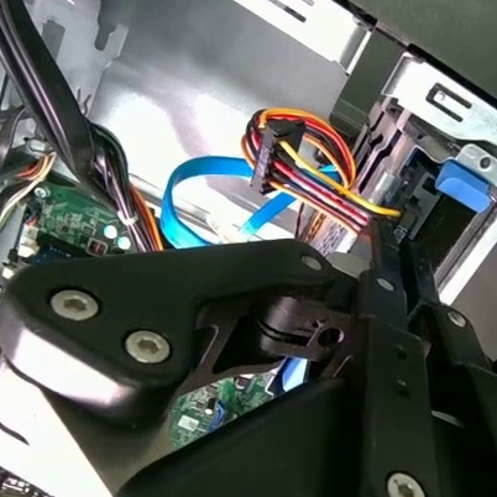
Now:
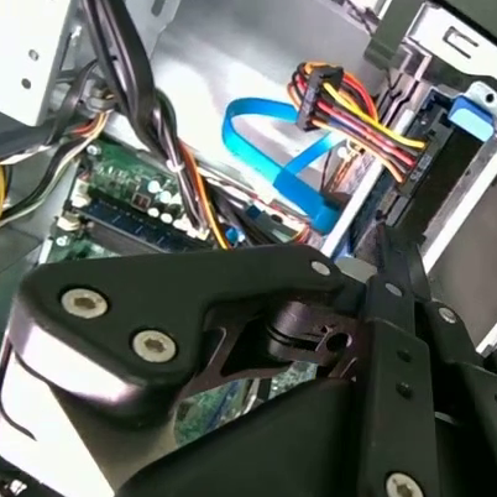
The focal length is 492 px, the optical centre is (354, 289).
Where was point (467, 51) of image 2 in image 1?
[458, 112]
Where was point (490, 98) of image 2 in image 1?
[485, 163]
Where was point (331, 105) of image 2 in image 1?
[290, 167]
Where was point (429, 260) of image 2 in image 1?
hidden
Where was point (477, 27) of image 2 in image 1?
[471, 86]
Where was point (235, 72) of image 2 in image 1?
[202, 104]
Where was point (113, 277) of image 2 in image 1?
on the gripper
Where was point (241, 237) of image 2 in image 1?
hidden
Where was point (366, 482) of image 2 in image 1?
on the gripper
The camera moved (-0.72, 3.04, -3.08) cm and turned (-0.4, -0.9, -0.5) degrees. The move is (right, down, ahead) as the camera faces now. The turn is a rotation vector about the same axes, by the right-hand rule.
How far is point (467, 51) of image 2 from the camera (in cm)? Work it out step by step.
Match in image 1: (458, 112)
Lens distortion: small
Corrected for the turn = (458, 112) rotated by (0.4, 0.9, 0.5) degrees = (468, 108)
Disparity in y = 108 - 51 = 57 px
Pixels from centre = 108 - 289 = -181 px
Depth = (focal length * move down - pixels from centre * move ahead) / disparity = (492 * 3.04 - (-181) * (-3.08)) / 57 = (1495.68 - 557.48) / 57 = 938.2 / 57 = 16.5 cm
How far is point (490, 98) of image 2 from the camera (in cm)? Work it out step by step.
Match in image 1: (485, 163)
Lens distortion: small
Corrected for the turn = (485, 163) rotated by (0.4, 0.9, 0.5) degrees = (495, 160)
Disparity in y = 160 - 98 = 62 px
Pixels from centre = 160 - 289 = -129 px
Depth = (focal length * move down - pixels from centre * move ahead) / disparity = (492 * 3.04 - (-129) * (-3.08)) / 62 = (1495.68 - 397.32) / 62 = 1098.36 / 62 = 17.7 cm
